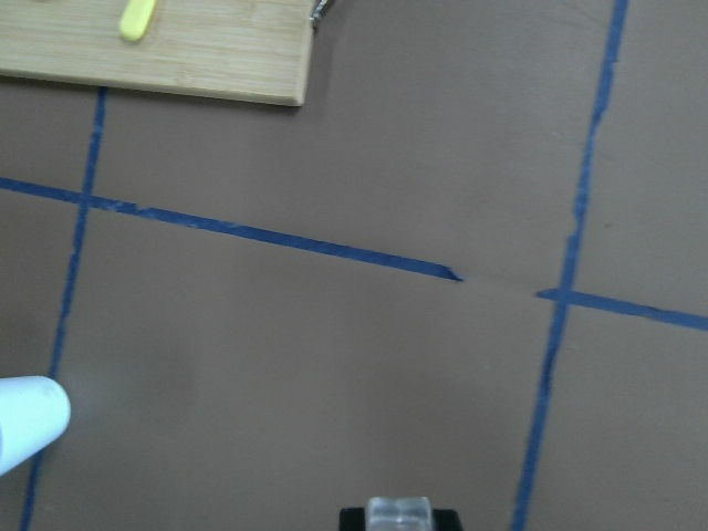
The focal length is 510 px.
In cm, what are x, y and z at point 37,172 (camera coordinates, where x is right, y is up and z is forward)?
(-27.6, 8.0, 44.3)

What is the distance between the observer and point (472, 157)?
1.285 feet

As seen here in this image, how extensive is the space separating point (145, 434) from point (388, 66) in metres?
0.36

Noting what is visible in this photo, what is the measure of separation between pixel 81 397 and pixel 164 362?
82 millimetres

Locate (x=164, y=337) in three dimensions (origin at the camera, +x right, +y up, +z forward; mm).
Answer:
(-159, -62, 425)

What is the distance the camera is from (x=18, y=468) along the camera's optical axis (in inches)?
17.36

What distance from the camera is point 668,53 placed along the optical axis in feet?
1.23

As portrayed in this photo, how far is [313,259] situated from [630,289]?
0.24 meters

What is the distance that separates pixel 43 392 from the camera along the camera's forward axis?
0.41 m

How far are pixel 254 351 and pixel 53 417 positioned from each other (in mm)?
168

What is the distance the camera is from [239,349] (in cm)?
41.6

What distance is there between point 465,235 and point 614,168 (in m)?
0.12

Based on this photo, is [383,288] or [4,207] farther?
[4,207]

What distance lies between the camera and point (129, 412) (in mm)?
428

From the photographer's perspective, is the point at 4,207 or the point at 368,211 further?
the point at 4,207

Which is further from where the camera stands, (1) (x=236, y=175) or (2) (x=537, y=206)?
(1) (x=236, y=175)

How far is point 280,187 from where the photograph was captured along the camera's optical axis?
41.2 centimetres

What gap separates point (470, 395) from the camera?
390 millimetres

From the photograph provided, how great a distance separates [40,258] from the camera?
0.44 meters

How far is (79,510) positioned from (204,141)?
1.084 feet

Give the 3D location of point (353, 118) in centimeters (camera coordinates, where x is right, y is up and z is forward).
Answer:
(-0.2, 11.5, 40.5)
